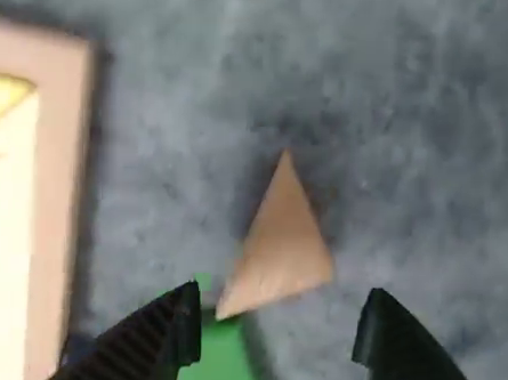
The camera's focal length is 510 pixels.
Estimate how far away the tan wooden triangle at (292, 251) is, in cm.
12.8
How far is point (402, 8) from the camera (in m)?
0.113
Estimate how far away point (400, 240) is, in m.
0.135
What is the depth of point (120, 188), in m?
0.133
